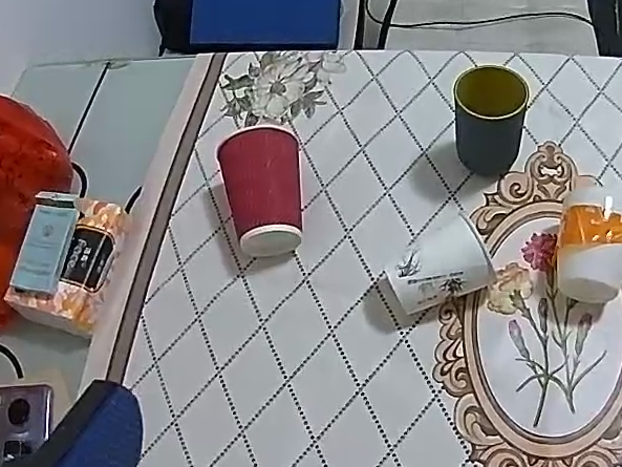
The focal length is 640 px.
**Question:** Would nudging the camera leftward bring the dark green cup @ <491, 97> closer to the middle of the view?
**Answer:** no

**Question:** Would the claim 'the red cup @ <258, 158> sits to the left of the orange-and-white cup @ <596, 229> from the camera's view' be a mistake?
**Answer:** no

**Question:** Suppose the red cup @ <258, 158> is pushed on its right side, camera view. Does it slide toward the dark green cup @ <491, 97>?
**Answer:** no

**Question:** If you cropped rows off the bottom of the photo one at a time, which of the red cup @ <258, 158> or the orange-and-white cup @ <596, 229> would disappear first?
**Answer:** the orange-and-white cup

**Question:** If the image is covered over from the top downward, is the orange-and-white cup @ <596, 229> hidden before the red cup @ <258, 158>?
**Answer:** no

